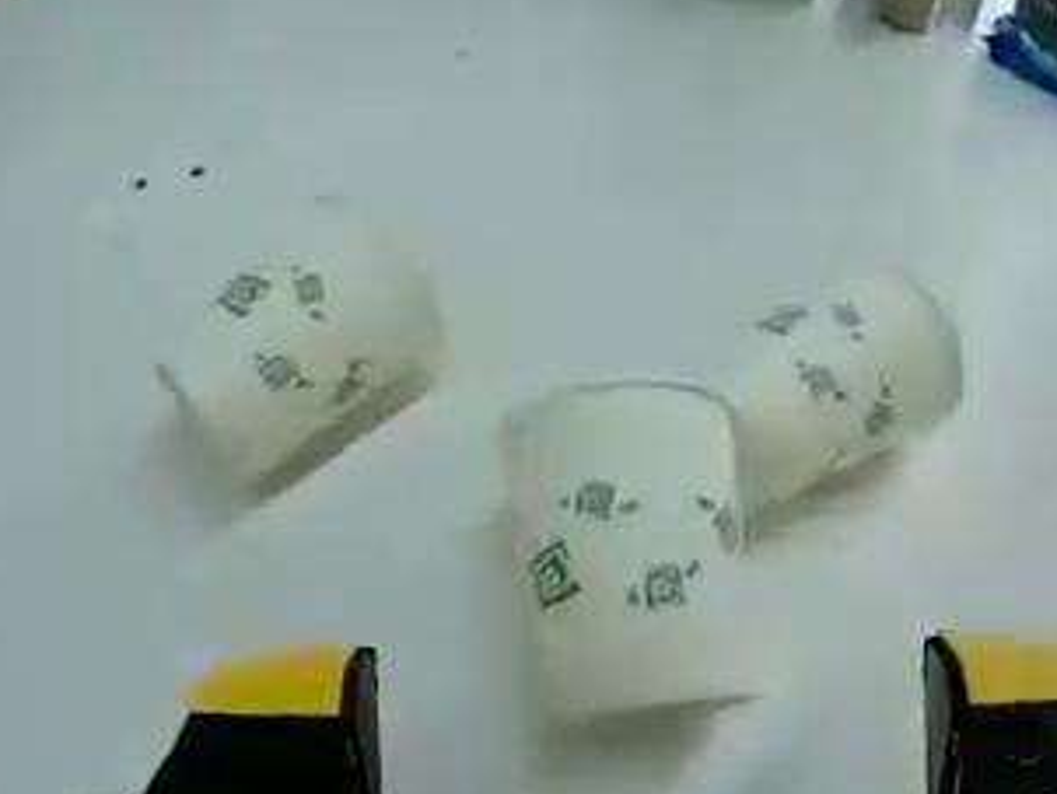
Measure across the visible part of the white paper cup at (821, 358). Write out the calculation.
Physical size ≈ 5.9 cm
Opposite edges: (793, 301), (870, 458)
Size in the image = √((870 − 793)² + (458 − 301)²) = 175 px
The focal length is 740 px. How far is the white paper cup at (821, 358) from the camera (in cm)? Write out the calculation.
Distance = focal length × physical size ÷ size in the image = 740 × 5.9 ÷ 175 = 24.9 cm
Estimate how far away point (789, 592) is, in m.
0.230
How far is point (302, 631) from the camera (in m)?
0.193
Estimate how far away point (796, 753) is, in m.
0.189
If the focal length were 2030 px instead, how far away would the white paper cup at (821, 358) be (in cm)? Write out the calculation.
Distance = focal length × physical size ÷ size in the image = 2030 × 5.9 ÷ 175 = 68.4 cm
